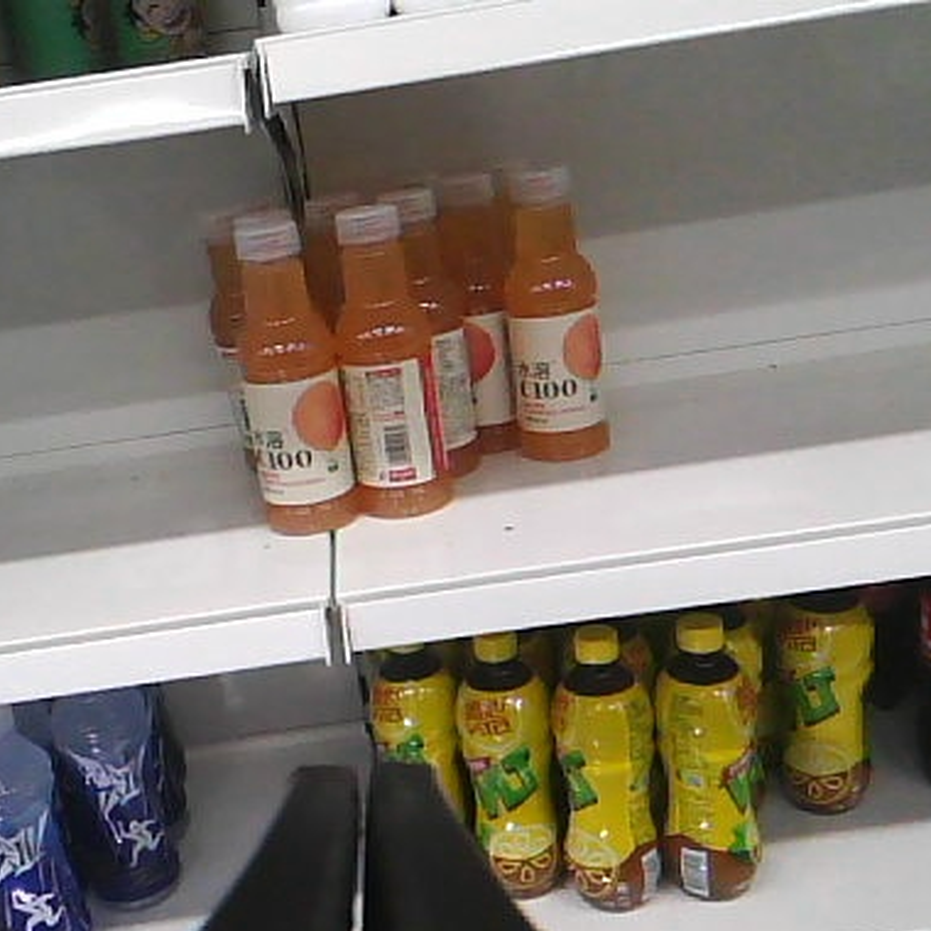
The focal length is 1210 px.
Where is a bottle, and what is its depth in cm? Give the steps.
Position in the image: (552, 287)
Edge pixels: (541, 171), (565, 459)
Size in the image = √((565 - 541)² + (459 - 171)²) = 289 px
True size ≈ 19.5 cm
Distance = focal length × true size / size in the image = 1210 × 19.5 / 289 = 81.6 cm
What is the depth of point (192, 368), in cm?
99.1
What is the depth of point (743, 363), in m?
0.991
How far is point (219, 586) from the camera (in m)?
0.739
